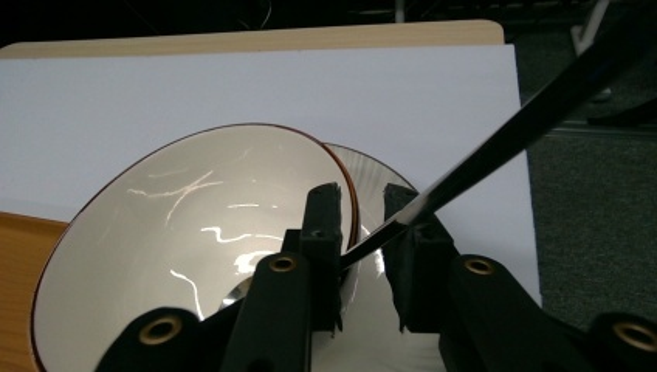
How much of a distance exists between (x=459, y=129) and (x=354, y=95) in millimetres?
89

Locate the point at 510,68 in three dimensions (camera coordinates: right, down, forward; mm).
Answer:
(143, -92, 262)

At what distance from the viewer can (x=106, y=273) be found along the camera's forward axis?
0.137 meters

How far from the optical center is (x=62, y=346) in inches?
4.24

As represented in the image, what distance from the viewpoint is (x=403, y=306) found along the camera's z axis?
77 mm

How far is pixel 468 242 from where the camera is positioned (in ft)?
0.581

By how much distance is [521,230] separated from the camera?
0.579ft

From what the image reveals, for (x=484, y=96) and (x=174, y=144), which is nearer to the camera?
(x=174, y=144)

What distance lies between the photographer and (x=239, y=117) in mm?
285

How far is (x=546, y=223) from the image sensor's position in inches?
36.26

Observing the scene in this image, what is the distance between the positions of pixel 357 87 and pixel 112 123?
0.766 feet

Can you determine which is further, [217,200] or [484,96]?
[484,96]

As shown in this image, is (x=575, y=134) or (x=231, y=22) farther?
(x=231, y=22)

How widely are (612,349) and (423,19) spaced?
1.924 meters

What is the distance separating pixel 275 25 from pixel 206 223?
5.199 feet

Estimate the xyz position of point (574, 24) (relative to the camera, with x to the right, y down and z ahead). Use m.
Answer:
(1.103, -0.725, 1.498)

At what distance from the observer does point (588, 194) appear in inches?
37.50
